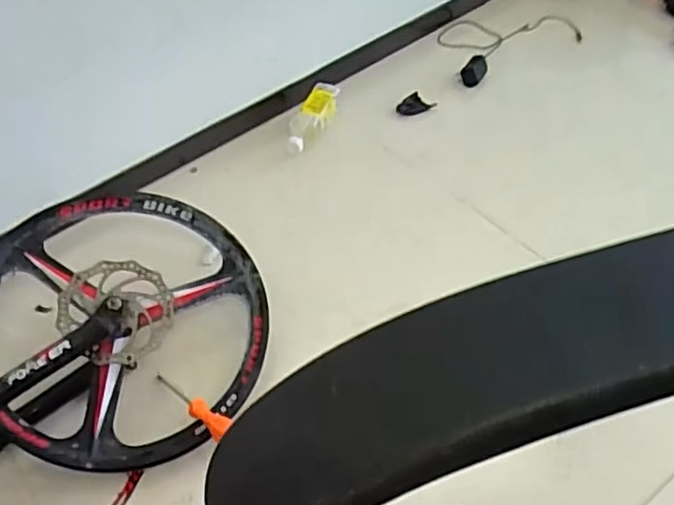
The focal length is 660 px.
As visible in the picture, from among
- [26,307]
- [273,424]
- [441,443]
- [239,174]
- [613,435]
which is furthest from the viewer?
[239,174]

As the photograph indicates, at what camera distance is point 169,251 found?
3.653ft

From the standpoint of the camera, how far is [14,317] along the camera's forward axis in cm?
102.6

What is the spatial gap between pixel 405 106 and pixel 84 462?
0.90m

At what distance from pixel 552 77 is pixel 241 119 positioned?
25.08 inches

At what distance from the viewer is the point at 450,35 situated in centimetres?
153.4

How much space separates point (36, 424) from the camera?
837 mm

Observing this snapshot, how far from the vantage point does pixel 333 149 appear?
4.218ft

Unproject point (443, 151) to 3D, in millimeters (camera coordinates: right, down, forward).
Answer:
(209, -196, 1353)

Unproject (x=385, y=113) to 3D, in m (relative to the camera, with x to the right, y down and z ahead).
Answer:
(0.092, -0.269, 1.352)

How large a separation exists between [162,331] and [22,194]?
35.4cm

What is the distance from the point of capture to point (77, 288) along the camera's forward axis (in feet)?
2.99

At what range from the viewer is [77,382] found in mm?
913

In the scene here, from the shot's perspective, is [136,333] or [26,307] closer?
[136,333]

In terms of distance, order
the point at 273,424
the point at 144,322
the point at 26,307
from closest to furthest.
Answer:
1. the point at 273,424
2. the point at 144,322
3. the point at 26,307

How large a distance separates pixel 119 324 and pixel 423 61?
0.89m

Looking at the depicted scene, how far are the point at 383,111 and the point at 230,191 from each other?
34.4 centimetres

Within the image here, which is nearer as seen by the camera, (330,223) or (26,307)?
(26,307)

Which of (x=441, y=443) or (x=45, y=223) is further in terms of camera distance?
(x=45, y=223)

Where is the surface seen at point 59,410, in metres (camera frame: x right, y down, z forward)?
(-0.383, 0.217, 0.882)

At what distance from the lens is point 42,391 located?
35.12 inches

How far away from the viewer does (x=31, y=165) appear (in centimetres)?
100.8

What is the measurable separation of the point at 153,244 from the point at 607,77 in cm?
98.9
